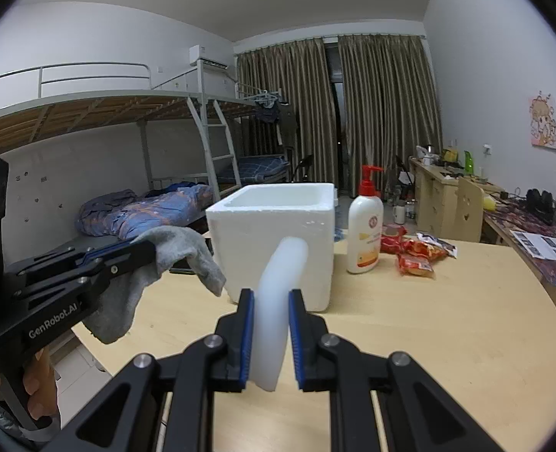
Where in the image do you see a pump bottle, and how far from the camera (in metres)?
[363,238], 0.392 metres

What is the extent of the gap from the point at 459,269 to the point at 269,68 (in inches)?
161.03

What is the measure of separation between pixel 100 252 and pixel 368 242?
39.1 cm

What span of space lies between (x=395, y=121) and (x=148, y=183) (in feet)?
11.260

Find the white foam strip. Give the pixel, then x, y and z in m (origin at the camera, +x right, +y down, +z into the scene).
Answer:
[279, 291], at (0.001, 0.034, 0.120)

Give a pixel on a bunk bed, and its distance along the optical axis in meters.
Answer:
(108, 120), 1.604 meters

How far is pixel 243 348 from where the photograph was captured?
7.4 centimetres

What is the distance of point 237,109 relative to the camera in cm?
279.8

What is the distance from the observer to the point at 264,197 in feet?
1.478

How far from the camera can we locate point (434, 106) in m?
2.551

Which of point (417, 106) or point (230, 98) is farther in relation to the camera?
point (417, 106)

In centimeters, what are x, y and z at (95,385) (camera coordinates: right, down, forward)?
(-95.0, 82.5, 72.7)

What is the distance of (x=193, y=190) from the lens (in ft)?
5.528

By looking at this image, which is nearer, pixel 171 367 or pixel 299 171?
pixel 171 367

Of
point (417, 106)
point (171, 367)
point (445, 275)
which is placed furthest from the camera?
point (417, 106)

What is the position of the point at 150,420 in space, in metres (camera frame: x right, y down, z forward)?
(-0.037, 0.057, 0.043)

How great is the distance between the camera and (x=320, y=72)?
309.2 centimetres

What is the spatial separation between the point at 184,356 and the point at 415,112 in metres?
3.792

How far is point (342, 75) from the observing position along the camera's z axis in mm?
2998

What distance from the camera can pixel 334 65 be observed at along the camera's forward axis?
3083 millimetres
